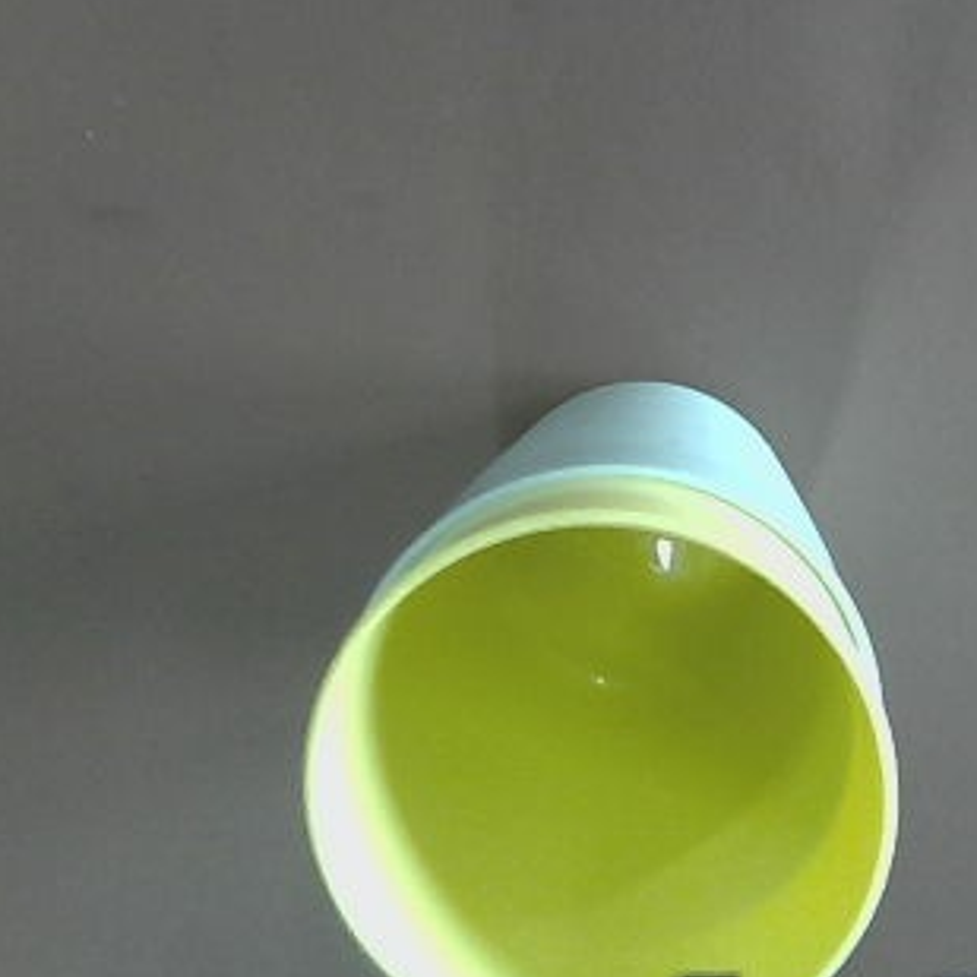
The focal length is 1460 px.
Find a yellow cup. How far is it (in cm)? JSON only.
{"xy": [602, 776], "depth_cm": 24.6}
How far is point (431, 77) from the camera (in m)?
0.271
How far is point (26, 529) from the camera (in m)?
0.290
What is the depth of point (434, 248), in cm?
27.7
